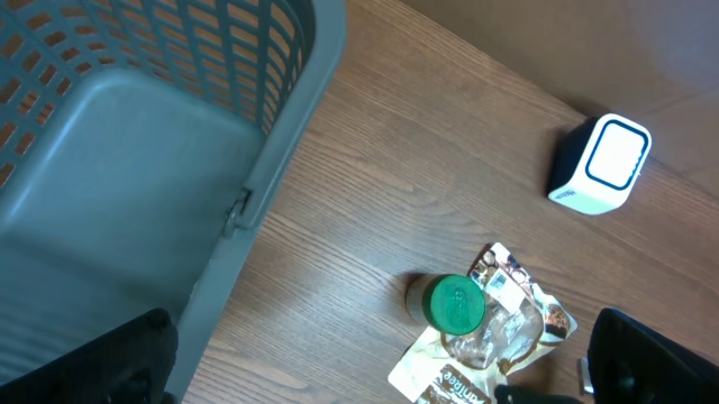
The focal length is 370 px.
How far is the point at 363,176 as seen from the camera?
493 millimetres

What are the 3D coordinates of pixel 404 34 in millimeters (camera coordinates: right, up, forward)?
(65, 255, 547)

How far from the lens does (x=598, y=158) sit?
19.29 inches

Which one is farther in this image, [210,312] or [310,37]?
[310,37]

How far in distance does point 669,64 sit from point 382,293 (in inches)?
18.48

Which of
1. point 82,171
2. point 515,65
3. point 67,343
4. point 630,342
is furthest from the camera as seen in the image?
point 515,65

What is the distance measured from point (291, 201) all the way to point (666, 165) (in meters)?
0.622

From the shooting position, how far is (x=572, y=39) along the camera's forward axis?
19.47 inches

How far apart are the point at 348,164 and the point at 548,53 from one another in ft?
1.113

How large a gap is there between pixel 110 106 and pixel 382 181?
1.143 ft

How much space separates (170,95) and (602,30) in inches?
21.85

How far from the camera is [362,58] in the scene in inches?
20.65

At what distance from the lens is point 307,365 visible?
1.430 feet

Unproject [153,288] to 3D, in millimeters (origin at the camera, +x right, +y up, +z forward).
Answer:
(-237, -97, 412)

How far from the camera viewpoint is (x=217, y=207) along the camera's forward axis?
1.453ft

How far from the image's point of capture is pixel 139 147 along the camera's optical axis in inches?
17.16

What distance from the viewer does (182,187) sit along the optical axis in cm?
43.8

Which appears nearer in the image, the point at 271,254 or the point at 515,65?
the point at 271,254

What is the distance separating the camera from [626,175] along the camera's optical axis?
0.497m

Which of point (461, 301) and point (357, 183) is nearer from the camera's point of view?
point (461, 301)

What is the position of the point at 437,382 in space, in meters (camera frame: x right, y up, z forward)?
(0.097, -0.229, 0.464)

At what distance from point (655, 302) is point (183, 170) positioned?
0.705 meters

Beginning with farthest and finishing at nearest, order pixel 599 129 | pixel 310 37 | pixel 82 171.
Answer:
1. pixel 599 129
2. pixel 82 171
3. pixel 310 37
